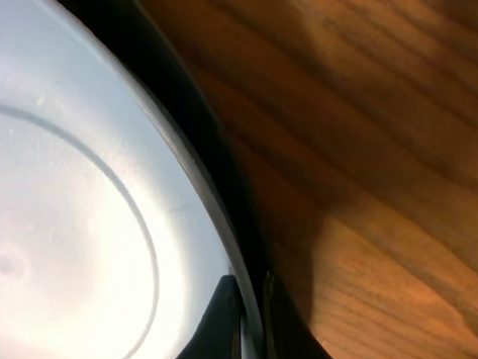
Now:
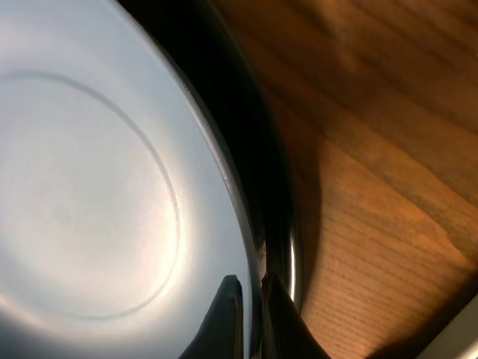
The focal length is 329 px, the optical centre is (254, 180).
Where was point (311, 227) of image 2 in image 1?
[301, 306]
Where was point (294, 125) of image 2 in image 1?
[282, 191]
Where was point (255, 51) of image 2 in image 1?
[234, 101]
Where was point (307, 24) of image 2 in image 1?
[299, 72]
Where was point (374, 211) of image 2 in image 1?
[377, 291]
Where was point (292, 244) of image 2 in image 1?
hidden
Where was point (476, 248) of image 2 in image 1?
out of view
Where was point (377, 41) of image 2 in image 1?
[385, 95]
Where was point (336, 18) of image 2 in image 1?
[334, 66]
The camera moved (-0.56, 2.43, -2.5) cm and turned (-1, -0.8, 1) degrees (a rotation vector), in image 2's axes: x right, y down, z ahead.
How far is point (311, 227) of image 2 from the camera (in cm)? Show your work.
In image 1: (301, 306)
Lens distortion: small
With the camera's turn undone = (301, 306) rotated by (1, 0.8, -1) degrees = (308, 299)
Parallax in y = 299 − 227 = 72 px
Pixels from centre = 299 − 180 = 119 px
Depth = (focal length × move down − pixels from centre × move ahead) ÷ parallax = (329 × 2.43 − 119 × (-2.5)) ÷ 72 = (799.47 − (-297.5)) ÷ 72 = 1096.97 ÷ 72 = 15.2 cm
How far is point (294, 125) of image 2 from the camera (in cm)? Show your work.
In image 1: (282, 191)
Lens distortion: small
With the camera's turn undone = (282, 191) rotated by (1, 0.8, -1) degrees = (287, 185)
Parallax in y = 185 − 125 = 60 px
Pixels from centre = 185 − 180 = 5 px
Depth = (focal length × move down − pixels from centre × move ahead) ÷ parallax = (329 × 2.43 − 5 × (-2.5)) ÷ 60 = (799.47 − (-12.5)) ÷ 60 = 811.97 ÷ 60 = 13.5 cm
